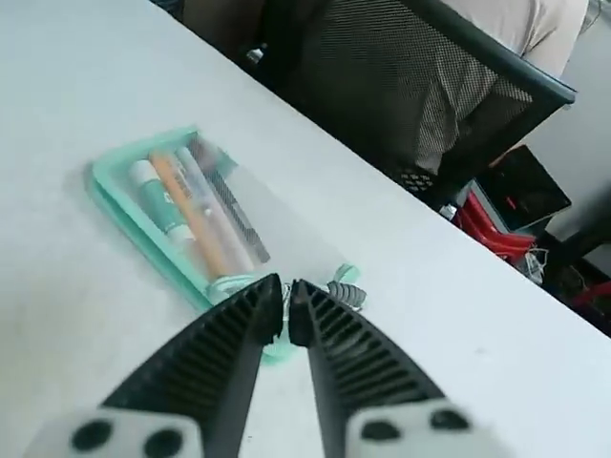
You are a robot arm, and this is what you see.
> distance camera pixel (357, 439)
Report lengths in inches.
2.9
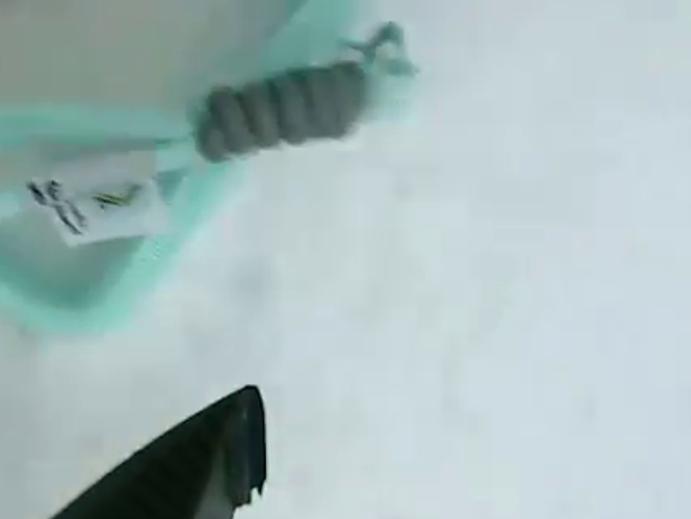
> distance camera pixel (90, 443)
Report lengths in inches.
8.1
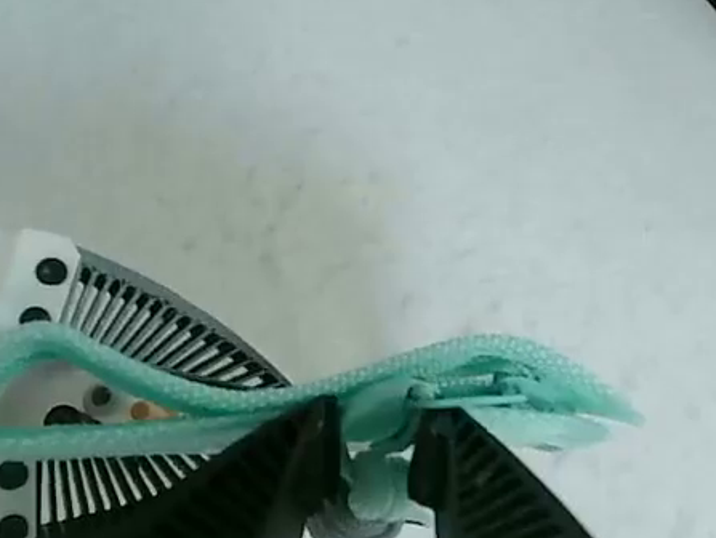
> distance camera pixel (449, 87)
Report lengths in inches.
13.3
